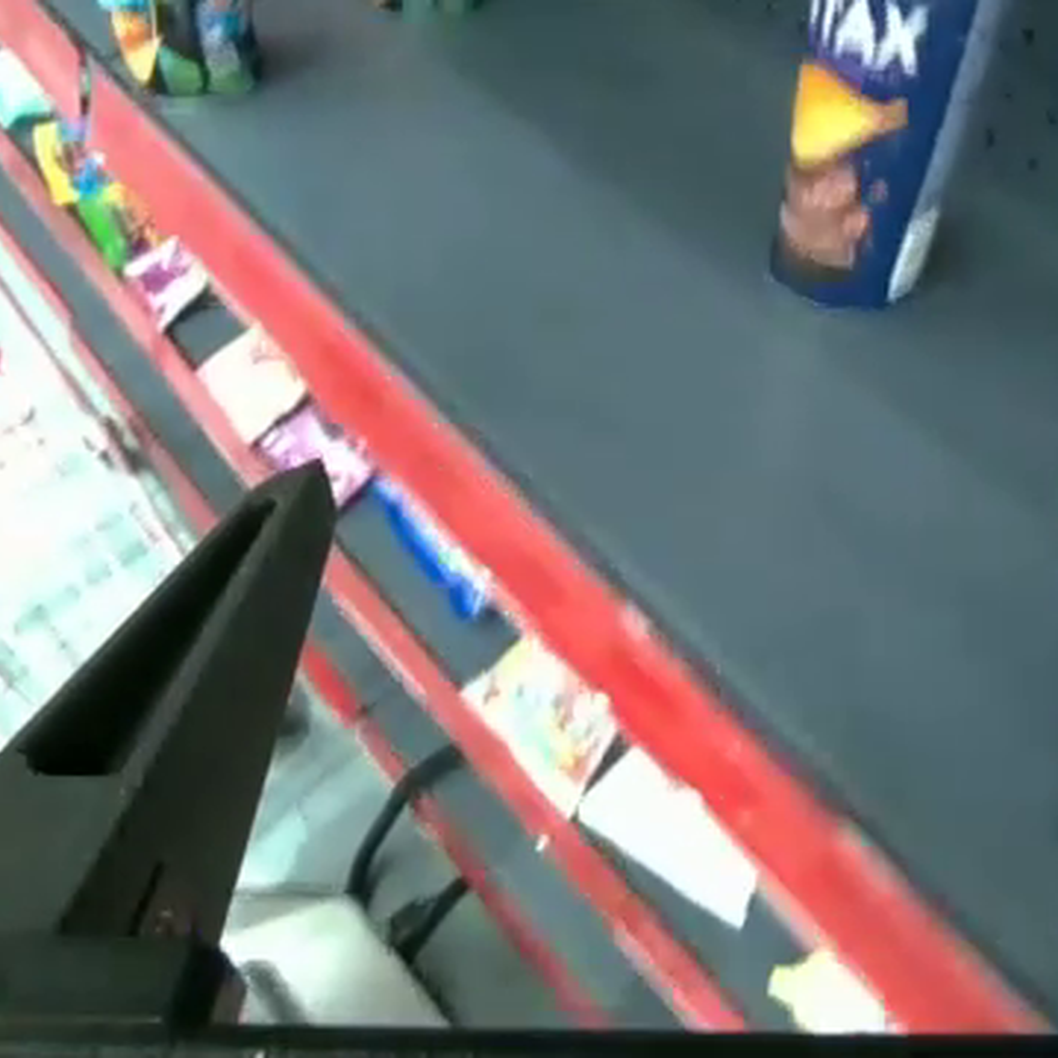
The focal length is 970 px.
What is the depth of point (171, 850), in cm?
8.4
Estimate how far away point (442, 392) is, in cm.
38.0
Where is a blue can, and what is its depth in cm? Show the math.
Pixel: (877, 148)
Opposite edges: (792, 132), (954, 161)
Span in the image = √((954 − 792)² + (161 − 132)²) = 165 px
True span ≈ 5.8 cm
Depth = focal length × true span ÷ span in the image = 970 × 5.8 ÷ 165 = 34.1 cm
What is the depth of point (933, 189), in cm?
35.3
